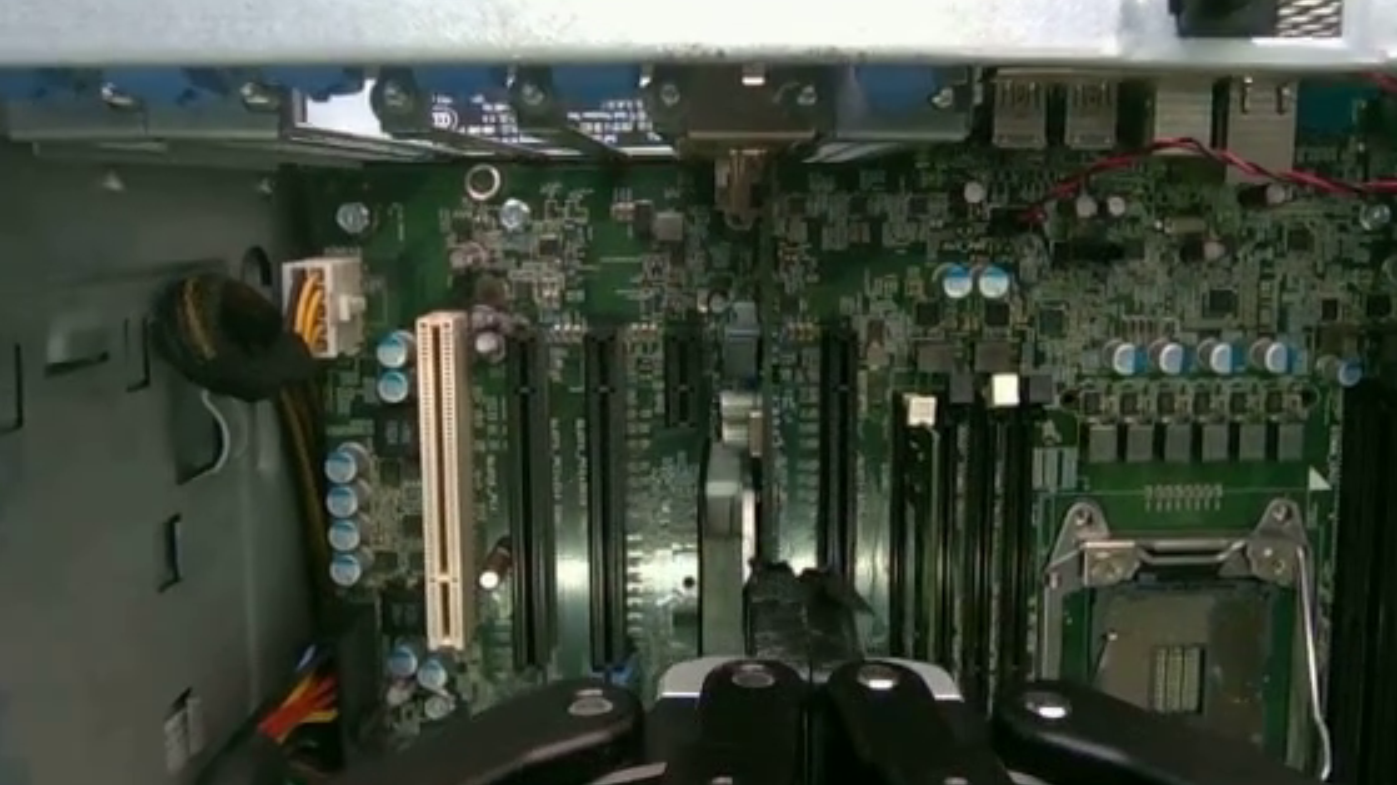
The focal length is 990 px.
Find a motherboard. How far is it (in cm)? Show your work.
Pixel: (1015, 388)
Edges: (325, 492), (1340, 426)
Size in pixels = √((1340 − 325)² + (492 − 426)²) = 1017 px
Physical size ≈ 27.2 cm
Depth = focal length × physical size / size in pixels = 990 × 27.2 / 1017 = 26.5 cm
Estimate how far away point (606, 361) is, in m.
0.258
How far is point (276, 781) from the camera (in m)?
0.217
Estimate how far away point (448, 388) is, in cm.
24.7
